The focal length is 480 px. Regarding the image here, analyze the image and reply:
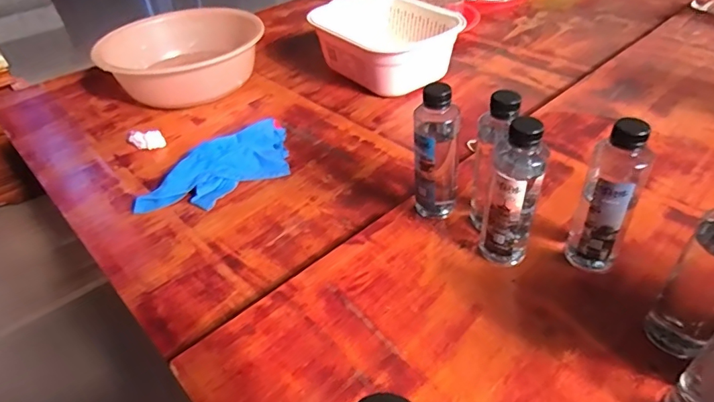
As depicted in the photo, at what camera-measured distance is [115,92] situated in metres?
1.03

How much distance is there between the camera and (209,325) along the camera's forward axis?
537mm

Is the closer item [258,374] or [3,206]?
[258,374]

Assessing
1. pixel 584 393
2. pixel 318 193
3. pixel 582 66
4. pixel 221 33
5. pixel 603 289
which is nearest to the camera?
pixel 584 393

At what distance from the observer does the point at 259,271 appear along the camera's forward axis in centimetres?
60.2

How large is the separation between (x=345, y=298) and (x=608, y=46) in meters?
0.88

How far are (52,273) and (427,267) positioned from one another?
5.340 ft

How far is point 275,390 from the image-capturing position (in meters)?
0.46

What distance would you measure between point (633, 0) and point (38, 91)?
144.6cm

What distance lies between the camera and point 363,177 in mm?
737

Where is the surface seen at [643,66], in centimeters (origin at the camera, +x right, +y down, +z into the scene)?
(54.4, -25.6, 91.0)

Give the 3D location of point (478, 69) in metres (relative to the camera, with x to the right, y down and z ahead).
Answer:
(0.256, -0.275, 1.005)

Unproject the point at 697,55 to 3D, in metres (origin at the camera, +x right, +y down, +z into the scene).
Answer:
(0.662, -0.283, 0.931)

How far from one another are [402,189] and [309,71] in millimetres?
447

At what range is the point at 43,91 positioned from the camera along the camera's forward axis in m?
1.05

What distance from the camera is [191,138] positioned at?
873mm

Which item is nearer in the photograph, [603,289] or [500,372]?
[500,372]

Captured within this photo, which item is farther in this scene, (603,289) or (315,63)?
(315,63)

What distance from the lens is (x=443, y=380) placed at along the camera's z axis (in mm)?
456

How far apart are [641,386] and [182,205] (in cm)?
60.9

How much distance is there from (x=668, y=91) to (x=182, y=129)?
2.878ft

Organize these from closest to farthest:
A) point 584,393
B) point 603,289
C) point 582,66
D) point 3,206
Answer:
point 584,393
point 603,289
point 582,66
point 3,206

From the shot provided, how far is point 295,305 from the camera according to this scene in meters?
0.54
